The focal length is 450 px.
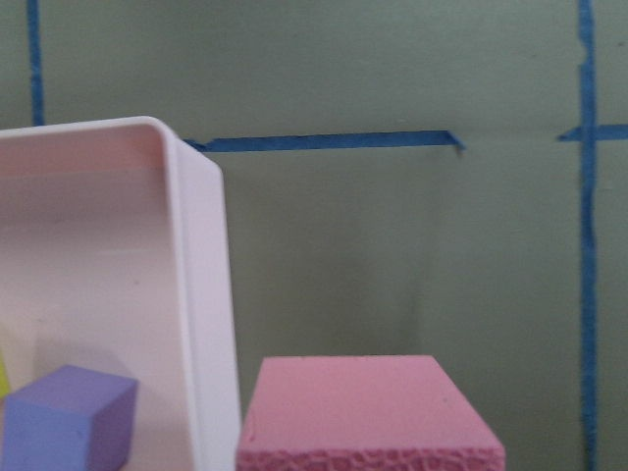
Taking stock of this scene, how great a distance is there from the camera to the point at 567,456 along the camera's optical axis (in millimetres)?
309

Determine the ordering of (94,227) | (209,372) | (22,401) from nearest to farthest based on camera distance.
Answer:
(209,372) → (22,401) → (94,227)

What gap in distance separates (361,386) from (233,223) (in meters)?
0.227

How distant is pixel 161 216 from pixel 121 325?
8.9 centimetres

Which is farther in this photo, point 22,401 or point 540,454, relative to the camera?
point 540,454

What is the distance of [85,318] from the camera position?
34.7 centimetres

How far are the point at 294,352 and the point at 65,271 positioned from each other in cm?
18.7

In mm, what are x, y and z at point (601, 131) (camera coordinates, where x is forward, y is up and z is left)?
(300, 68, -189)

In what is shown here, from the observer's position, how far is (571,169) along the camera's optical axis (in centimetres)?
30.3

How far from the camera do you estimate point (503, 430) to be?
31.4cm

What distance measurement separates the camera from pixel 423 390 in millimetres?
122

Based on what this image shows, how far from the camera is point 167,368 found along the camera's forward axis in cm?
34.0

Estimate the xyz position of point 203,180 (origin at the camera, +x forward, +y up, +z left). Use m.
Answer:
(0.283, 0.034, 0.070)

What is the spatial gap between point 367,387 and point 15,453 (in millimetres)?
286

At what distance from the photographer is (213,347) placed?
0.275 metres

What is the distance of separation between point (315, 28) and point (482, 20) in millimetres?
114

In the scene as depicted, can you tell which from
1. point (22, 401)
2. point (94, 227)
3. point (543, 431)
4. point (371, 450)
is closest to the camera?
point (371, 450)

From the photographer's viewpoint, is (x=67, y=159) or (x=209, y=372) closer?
(x=209, y=372)

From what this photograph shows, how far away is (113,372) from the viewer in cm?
34.6

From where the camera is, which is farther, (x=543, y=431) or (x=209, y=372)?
(x=543, y=431)

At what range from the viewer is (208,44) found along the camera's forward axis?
331mm

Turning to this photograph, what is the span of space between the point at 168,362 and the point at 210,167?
151 millimetres

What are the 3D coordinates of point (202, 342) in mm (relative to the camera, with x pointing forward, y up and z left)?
(254, -61, 63)
